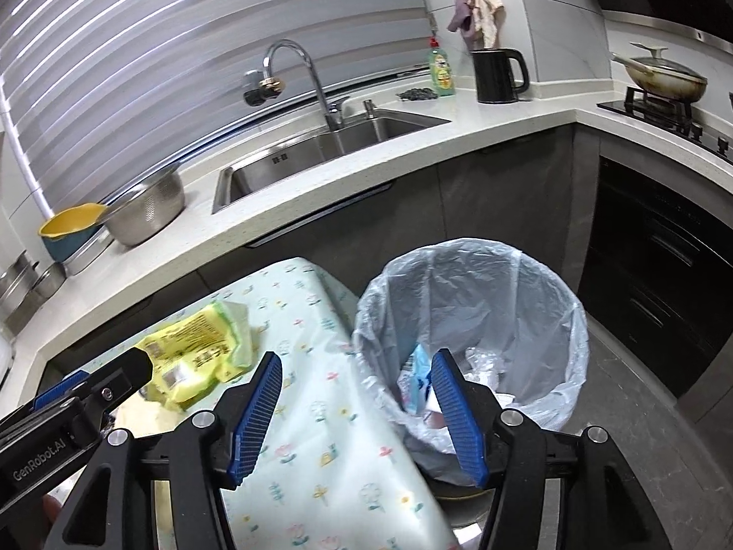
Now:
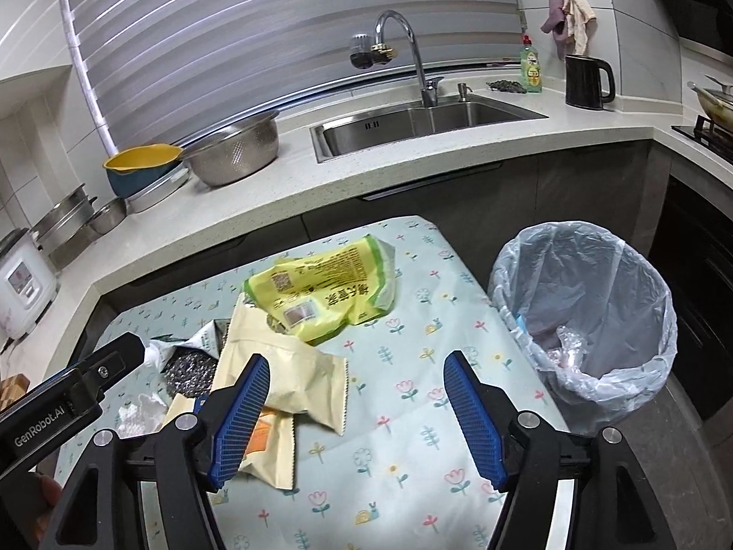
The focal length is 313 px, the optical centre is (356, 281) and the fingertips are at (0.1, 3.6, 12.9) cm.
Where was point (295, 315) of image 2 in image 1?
[170, 379]
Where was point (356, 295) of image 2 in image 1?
[220, 355]
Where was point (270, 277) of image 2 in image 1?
[145, 347]
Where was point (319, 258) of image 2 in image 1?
[177, 327]
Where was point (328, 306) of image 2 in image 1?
[196, 369]
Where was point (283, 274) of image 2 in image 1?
[153, 343]
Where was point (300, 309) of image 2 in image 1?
[173, 373]
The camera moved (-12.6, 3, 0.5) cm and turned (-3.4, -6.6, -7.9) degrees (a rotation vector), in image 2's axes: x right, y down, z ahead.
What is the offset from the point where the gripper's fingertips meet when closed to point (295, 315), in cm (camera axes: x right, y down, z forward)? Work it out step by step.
Match in image 1: (170, 379)
Lens distortion: too large to triangulate
Depth by eye ≈ 32.6 cm
Right of the camera ≈ -6.5 cm
Down from the camera ≈ 3.7 cm
From the fingertips = (right, down, depth) - fingertips = (-6.5, 3.7, 32.6) - (0.1, 3.6, 12.9) = (-6.6, 0.1, 19.7) cm
Would the fingertips close on that exact spot? no
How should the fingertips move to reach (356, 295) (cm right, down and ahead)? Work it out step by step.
Match in image 1: (220, 355)
Lens distortion: too large to triangulate
Depth by eye ≈ 34.1 cm
Right of the camera = (x - centre x) · depth / focal length = (356 - 356) · 34.1 / 313 = 0.0 cm
Down from the camera = (y - centre y) · depth / focal length = (295 - 281) · 34.1 / 313 = 1.5 cm
From the fingertips = (right, down, depth) - fingertips = (0.0, 1.5, 34.1) - (0.1, 3.6, 12.9) = (-0.1, -2.1, 21.2) cm
Would the fingertips close on that exact spot? no
